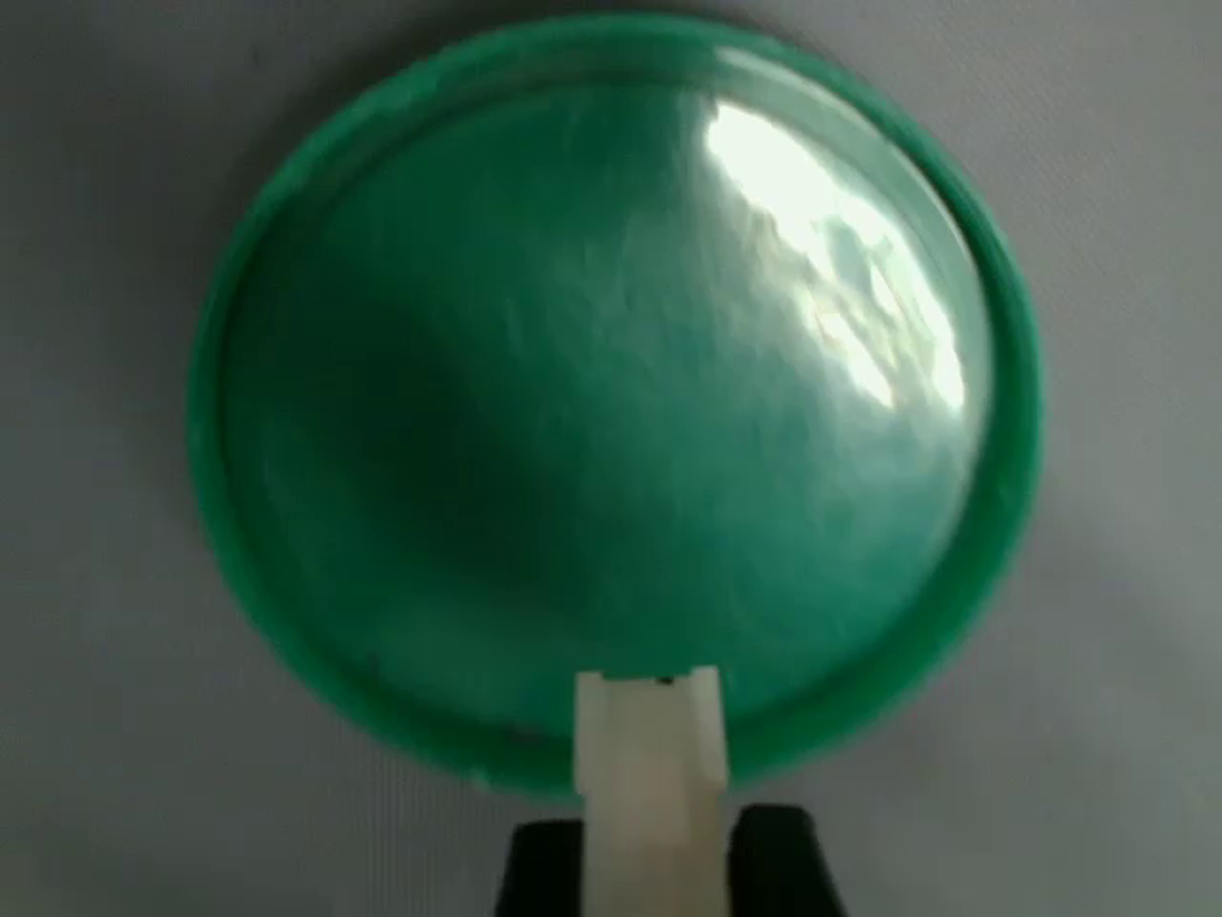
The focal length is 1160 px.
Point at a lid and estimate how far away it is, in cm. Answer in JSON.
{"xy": [611, 383], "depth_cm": 12.3}
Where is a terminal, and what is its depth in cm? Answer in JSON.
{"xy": [652, 784], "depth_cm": 10.4}
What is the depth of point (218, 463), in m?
0.123
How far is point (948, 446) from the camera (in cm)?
12.7
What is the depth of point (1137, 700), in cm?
14.6
